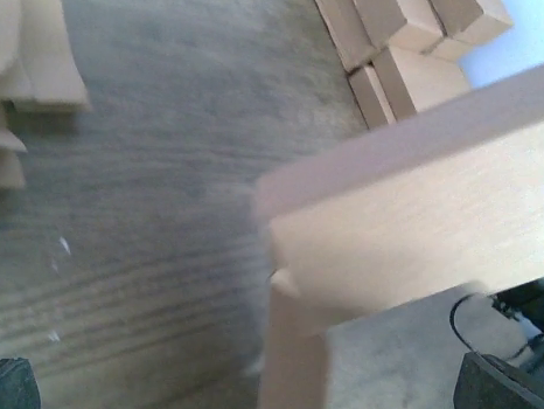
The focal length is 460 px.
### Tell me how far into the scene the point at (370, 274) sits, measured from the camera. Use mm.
About 106 mm

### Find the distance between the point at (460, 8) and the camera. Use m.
About 0.632 m

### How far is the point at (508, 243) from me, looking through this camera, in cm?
About 10.3 cm

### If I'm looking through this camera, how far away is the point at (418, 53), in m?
About 0.659 m

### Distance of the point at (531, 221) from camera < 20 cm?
Yes

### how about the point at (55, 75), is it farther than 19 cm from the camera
Yes

